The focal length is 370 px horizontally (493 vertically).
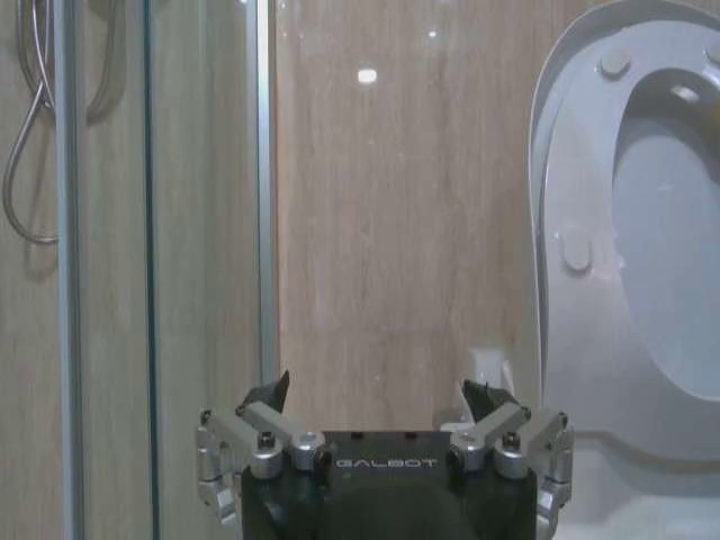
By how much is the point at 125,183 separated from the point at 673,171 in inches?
25.75

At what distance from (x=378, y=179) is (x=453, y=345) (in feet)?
0.93

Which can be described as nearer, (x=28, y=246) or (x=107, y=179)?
(x=107, y=179)

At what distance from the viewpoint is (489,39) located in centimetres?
71.2

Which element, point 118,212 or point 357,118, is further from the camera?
point 357,118

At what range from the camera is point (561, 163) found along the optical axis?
0.38m

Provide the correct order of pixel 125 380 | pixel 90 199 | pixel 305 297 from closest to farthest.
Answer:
pixel 90 199 → pixel 125 380 → pixel 305 297

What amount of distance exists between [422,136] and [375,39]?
0.17 meters

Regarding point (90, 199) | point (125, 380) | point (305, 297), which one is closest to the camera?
point (90, 199)

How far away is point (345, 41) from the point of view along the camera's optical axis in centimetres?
71.5

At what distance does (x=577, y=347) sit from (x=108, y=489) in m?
0.48

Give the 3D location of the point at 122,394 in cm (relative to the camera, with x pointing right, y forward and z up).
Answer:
(-27.0, 39.6, -10.0)

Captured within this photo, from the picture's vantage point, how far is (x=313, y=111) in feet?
2.33

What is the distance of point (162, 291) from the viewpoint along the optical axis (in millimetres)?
476

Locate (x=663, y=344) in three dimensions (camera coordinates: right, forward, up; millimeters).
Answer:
(338, 411, -61)

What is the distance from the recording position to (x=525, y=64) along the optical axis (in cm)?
70.8

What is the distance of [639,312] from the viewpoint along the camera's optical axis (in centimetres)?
41.6

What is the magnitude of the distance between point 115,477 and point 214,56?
1.543 ft

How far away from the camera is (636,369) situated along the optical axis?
33.1cm

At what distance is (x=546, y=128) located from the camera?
15.83 inches

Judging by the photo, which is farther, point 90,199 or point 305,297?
point 305,297

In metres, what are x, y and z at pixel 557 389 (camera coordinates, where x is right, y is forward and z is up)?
(0.173, 0.328, -0.079)

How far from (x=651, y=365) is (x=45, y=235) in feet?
3.52
